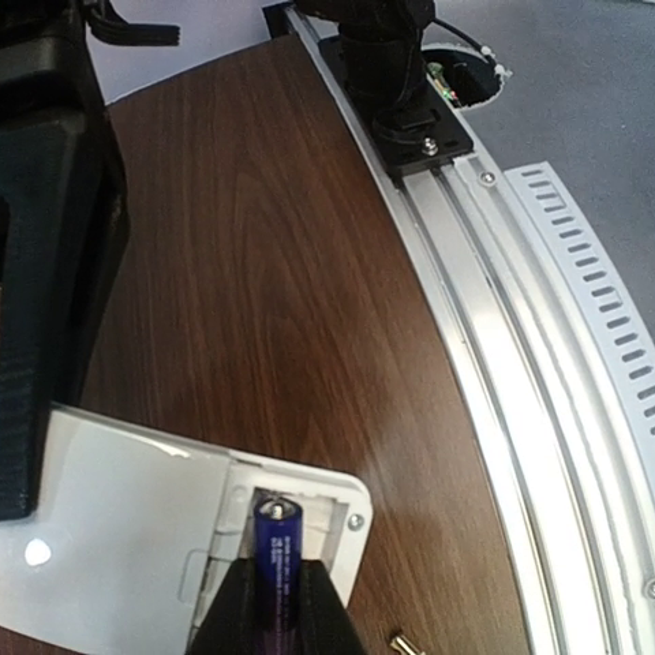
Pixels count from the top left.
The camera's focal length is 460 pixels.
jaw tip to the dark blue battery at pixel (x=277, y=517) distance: 2cm.
